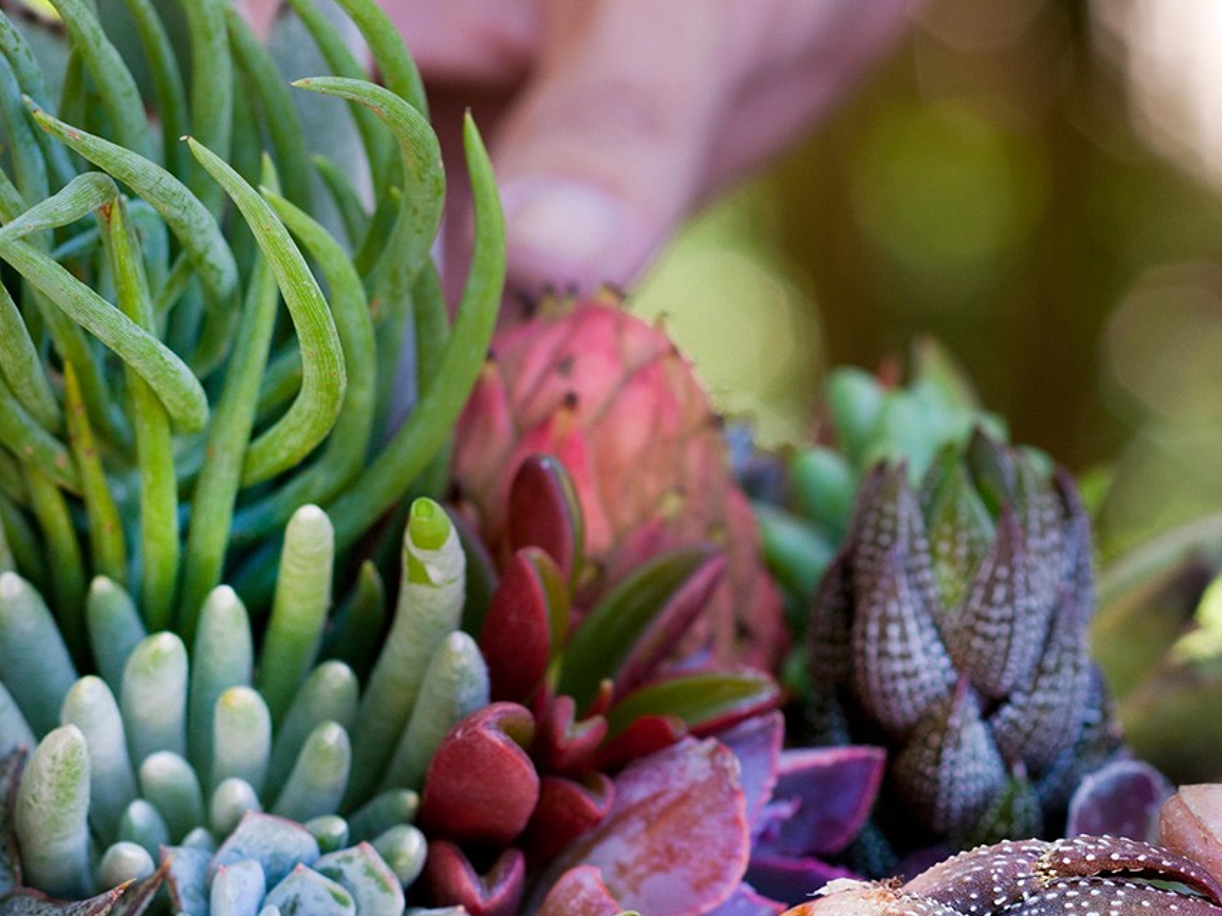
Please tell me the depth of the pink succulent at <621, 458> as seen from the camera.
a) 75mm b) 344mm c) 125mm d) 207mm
b
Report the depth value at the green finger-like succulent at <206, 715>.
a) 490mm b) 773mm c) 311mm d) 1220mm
c
